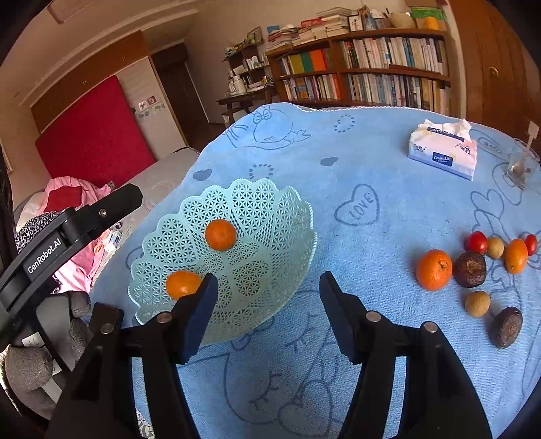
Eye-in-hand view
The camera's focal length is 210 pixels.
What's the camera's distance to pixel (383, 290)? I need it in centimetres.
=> 17.0
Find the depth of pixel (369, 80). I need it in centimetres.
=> 103.1
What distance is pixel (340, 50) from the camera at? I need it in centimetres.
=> 101.4
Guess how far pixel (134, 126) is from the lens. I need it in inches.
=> 95.7
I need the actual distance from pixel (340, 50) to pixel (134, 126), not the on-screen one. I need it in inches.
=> 114.9
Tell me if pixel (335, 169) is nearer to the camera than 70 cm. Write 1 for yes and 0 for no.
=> 1
